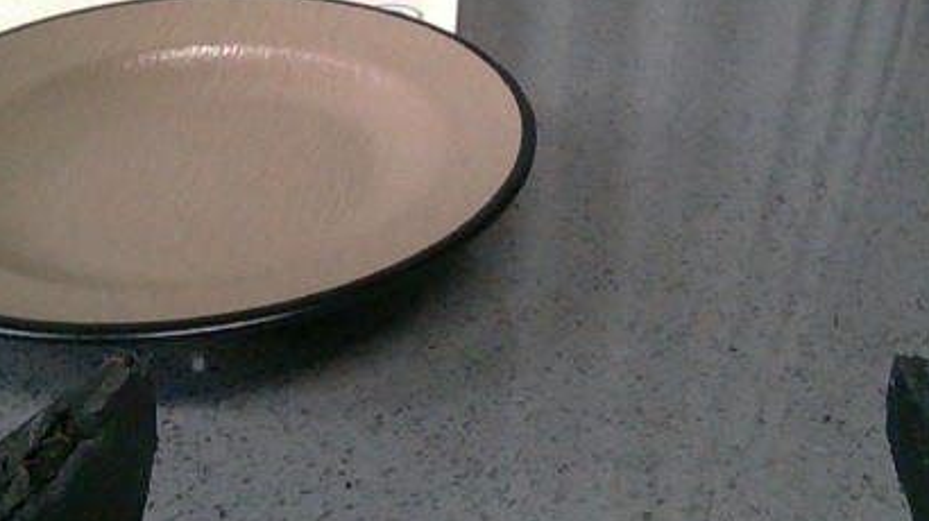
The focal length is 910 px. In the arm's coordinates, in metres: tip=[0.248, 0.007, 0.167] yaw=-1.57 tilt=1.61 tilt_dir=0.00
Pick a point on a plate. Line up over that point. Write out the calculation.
Plate: pixel (168, 157)
Where the gripper would land: below the picture
Offset right in the picture ≈ -0.107 m
Offset up in the picture ≈ 0.226 m
Picture right, in the arm's axes = (cos(yaw), sin(yaw)) = (cos(-1.57), sin(-1.57)) = (0.001, -1.000)
Picture up, in the arm's axes = (-sin(yaw), cos(yaw)) = (1.000, 0.001)
Move = offset right · picture right + offset up · picture up = -0.107 · (0.001, -1.000) + 0.226 · (1.000, 0.001) = (0.226, 0.107) m
Target = tip + move = (0.248, 0.007) + (0.226, 0.107) = (0.474, 0.114) m
Length of the move = √(0.226² + 0.107²) = 0.250 m
Lined up before the move (within 0.02 m)? 0.250 ≥ 0.02, so no
